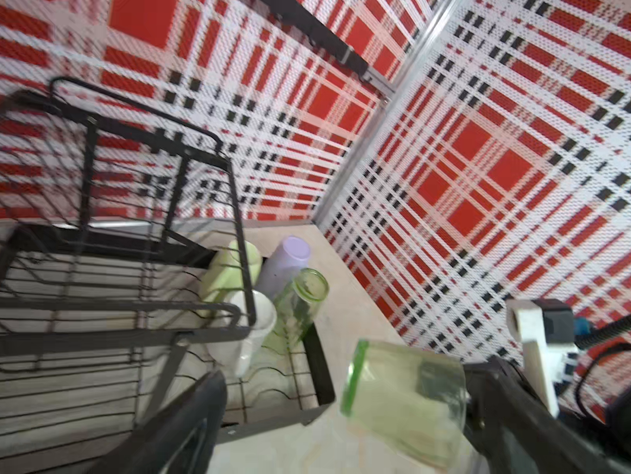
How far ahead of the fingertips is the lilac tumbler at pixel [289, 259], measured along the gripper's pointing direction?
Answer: 34.1 centimeters.
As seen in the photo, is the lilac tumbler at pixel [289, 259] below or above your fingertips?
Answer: Above.
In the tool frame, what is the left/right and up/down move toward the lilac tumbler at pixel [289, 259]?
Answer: Left: 10.7 centimeters; down: 16.2 centimeters.
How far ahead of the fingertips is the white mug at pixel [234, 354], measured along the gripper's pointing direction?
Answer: 20.9 centimeters.
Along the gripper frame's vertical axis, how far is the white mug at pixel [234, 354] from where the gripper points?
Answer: Down: 23.2 centimeters.
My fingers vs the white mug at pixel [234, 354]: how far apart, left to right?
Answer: Left: 16.9 centimeters.
